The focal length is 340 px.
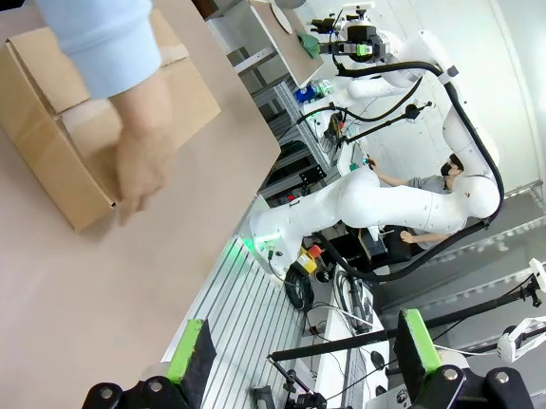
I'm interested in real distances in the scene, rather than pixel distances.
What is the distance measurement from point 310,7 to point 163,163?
3.193 meters

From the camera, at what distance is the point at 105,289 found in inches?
16.59

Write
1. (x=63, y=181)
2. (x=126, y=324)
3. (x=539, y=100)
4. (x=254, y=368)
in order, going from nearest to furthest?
(x=63, y=181), (x=126, y=324), (x=254, y=368), (x=539, y=100)

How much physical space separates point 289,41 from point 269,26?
0.891ft

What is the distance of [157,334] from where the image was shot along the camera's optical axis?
0.467 m

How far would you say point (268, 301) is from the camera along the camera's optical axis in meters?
1.003

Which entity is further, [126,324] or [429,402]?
[126,324]

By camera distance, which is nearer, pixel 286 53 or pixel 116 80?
pixel 116 80

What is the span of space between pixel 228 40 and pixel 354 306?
7.611 feet

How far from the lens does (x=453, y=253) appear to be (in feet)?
10.594

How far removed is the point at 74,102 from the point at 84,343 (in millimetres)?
291

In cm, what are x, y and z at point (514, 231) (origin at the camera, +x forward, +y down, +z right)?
(300.6, 25.7, 254.1)

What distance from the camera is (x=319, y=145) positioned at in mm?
1953

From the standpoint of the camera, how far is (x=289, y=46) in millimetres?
2059

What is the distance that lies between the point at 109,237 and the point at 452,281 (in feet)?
10.780

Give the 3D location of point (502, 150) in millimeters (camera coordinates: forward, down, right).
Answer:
(3140, -613, 2493)

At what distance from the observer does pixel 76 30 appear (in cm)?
23.7

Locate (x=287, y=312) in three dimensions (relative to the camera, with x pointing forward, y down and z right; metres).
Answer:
(1.072, 0.348, 0.045)

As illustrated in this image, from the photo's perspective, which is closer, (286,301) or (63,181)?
(63,181)

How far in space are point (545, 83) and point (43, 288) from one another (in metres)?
3.465

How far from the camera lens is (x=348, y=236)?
2.600 m

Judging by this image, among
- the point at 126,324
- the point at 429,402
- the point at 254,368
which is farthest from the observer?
the point at 254,368

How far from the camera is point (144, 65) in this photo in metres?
0.293
